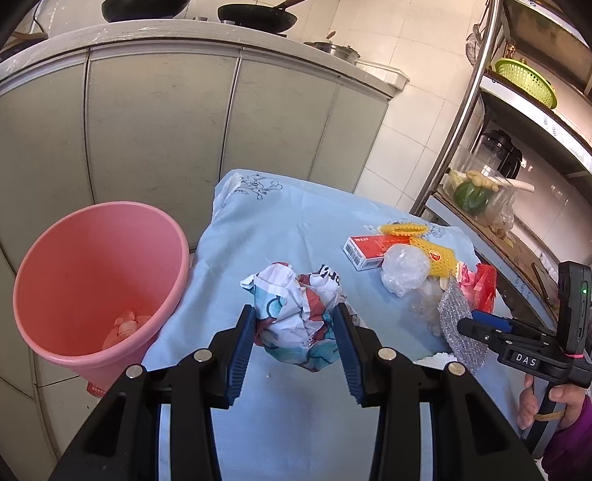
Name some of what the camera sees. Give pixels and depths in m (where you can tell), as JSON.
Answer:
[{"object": "red box", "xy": [375, 248], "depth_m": 0.291}, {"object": "metal shelf rack", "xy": [491, 105]}, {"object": "blue-clothed table", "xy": [282, 221], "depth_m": 0.321}, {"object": "pink bin", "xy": [93, 259], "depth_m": 0.246}, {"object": "crumpled printed paper ball", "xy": [298, 317], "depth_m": 0.113}]

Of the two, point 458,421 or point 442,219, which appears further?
point 442,219

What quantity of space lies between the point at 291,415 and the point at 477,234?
0.598 metres

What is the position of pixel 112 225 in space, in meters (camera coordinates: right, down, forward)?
(-0.247, -0.023, 0.250)

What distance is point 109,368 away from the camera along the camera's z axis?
4.74 inches

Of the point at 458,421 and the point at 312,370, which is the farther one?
the point at 312,370

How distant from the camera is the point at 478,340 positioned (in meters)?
0.166

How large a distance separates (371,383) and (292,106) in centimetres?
78.2

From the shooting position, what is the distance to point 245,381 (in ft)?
0.496

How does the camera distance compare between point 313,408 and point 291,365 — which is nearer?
point 313,408

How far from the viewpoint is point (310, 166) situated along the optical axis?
0.923 m

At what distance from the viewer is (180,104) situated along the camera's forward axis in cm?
47.4

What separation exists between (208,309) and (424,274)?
0.230 metres

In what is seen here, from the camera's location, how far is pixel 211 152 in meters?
0.624

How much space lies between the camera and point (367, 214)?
393 mm

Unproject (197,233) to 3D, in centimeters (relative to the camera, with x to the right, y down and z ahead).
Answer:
(-34.2, -2.8, 77.6)

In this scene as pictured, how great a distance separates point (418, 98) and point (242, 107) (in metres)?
0.778

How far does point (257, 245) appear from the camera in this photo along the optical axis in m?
0.272
